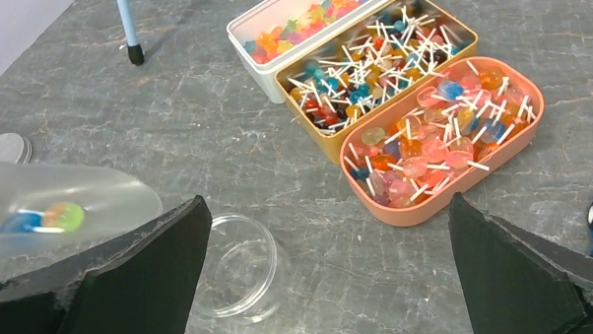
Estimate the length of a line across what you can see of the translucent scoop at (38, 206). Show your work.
True size ≈ 5.3 cm
Endpoints: (38, 165), (38, 249)
Apparent size = 249 - 165 = 84 px
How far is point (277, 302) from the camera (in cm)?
37.5
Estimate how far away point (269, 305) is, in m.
0.375
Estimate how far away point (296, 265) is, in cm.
39.0
